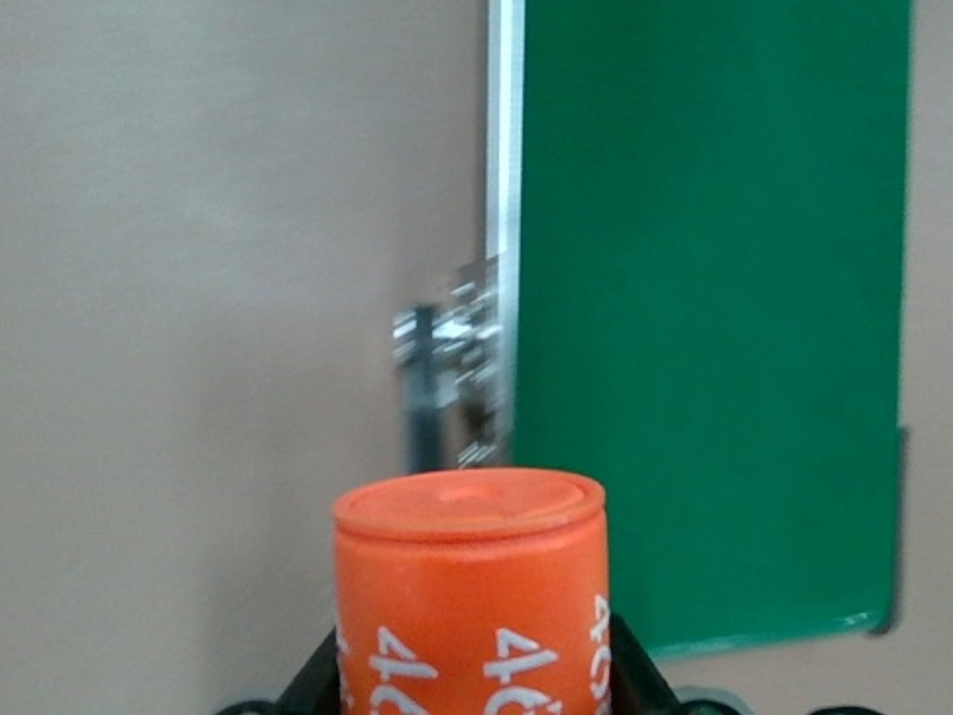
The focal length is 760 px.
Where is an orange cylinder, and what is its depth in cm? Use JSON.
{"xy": [474, 657], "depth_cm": 11.1}
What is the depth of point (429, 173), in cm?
29.1
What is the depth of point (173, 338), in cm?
26.5
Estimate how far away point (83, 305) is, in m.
0.255
